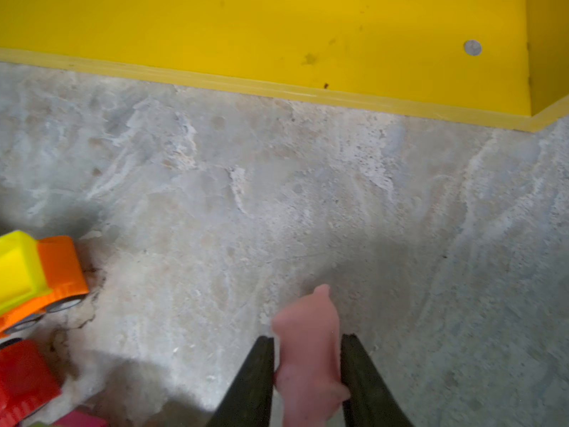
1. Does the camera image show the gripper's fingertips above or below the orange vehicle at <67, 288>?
Below.
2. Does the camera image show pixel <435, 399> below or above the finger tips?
Below.
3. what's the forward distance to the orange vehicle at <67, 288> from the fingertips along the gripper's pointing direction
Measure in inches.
Around 0.6 in.
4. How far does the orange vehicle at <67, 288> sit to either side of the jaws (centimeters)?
10.3 cm left.
